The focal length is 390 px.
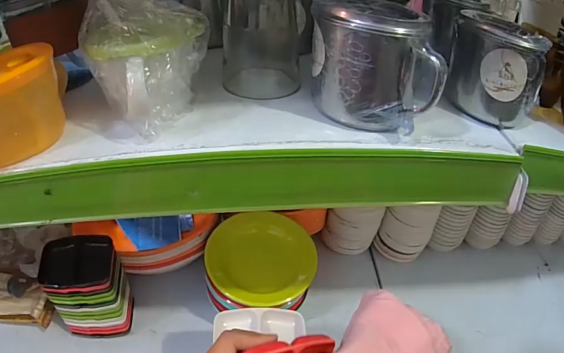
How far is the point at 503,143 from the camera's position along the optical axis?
29.3 centimetres

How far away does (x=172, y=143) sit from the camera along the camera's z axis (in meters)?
0.257

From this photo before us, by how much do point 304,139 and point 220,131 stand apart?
5.8 cm

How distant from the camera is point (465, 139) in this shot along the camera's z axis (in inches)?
11.30

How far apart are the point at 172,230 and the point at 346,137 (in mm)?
418

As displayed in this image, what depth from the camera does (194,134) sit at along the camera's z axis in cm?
26.5

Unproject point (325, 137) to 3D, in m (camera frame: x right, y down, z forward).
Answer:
(0.030, -0.027, 0.269)

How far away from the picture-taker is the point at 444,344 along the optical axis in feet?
1.220

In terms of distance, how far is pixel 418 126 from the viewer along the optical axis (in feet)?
0.956

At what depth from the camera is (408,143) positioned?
0.891 ft

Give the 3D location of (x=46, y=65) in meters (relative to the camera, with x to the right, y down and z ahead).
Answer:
(-0.156, -0.085, 0.229)

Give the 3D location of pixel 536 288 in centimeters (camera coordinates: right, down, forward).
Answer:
(51.6, 18.3, 63.3)

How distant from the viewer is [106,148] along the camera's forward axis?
25.1 centimetres

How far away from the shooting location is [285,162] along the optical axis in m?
0.245
